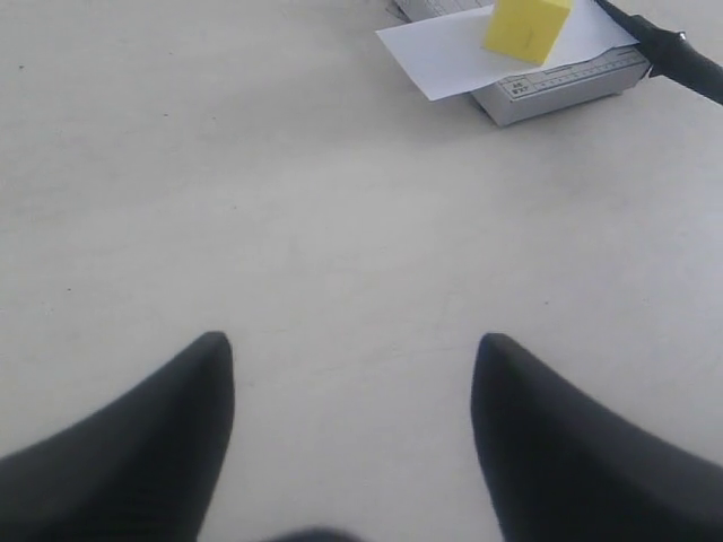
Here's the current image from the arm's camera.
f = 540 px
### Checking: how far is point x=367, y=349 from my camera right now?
around 376mm

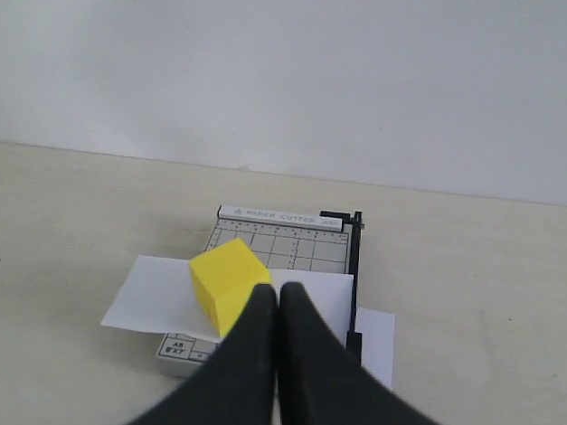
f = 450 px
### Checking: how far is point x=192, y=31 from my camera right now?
around 594mm

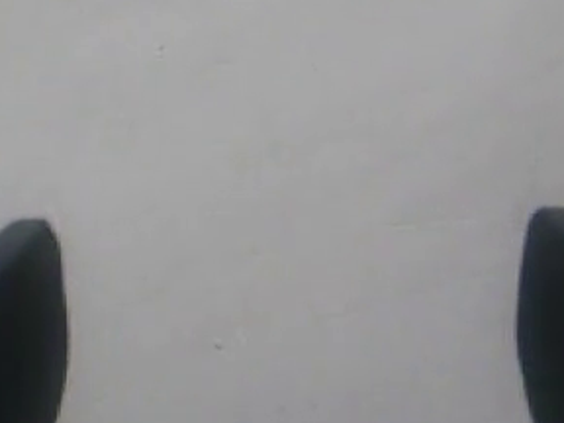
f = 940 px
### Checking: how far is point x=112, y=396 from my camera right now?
around 372mm

